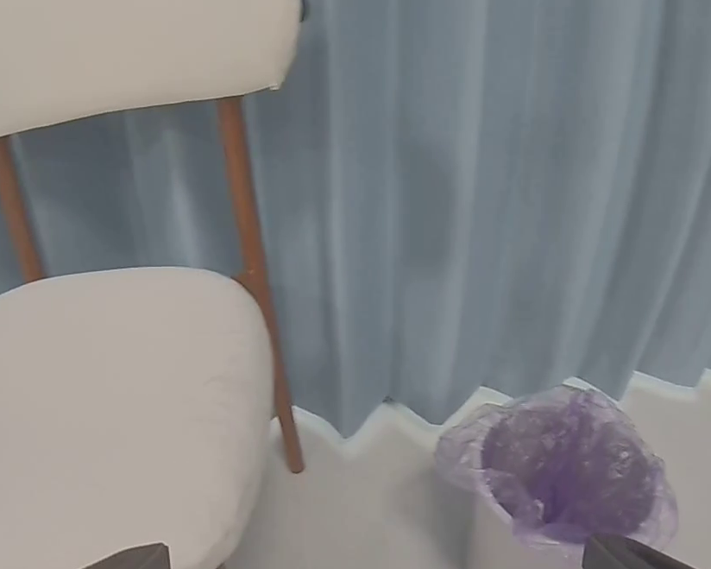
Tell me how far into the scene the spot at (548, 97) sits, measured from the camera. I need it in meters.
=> 0.603
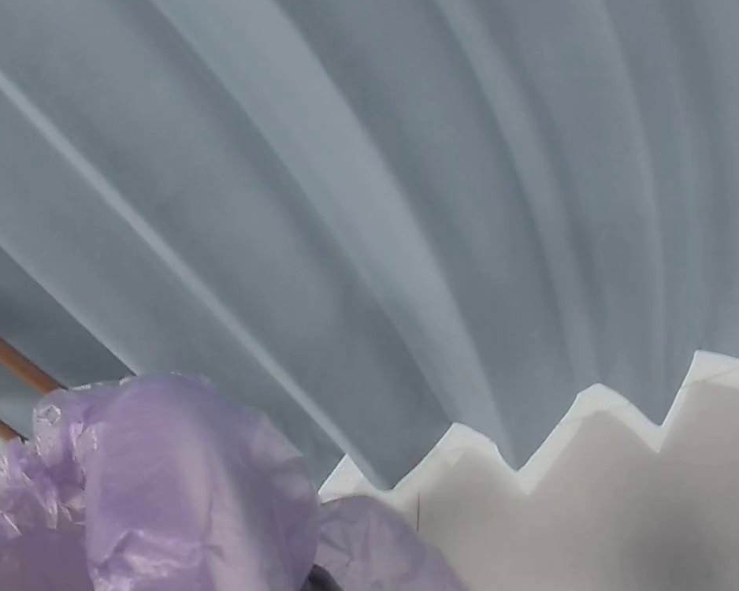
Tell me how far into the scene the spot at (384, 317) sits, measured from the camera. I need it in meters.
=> 0.511
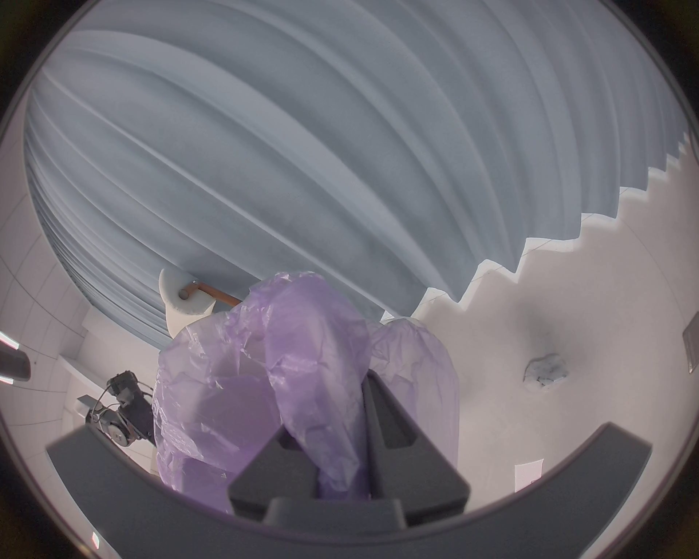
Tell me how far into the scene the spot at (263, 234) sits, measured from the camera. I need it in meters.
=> 0.497
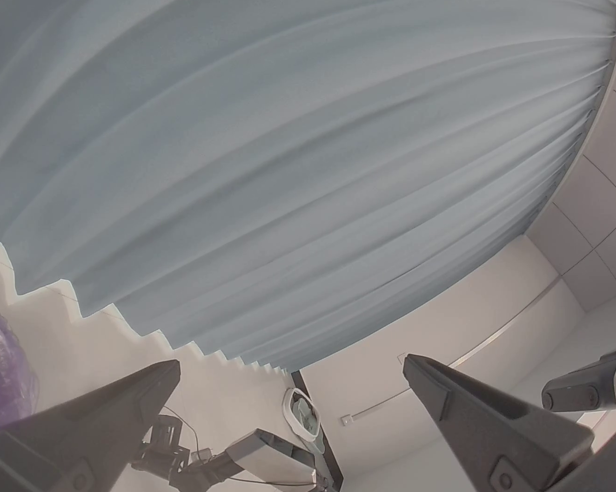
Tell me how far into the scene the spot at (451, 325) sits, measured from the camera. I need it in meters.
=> 1.894
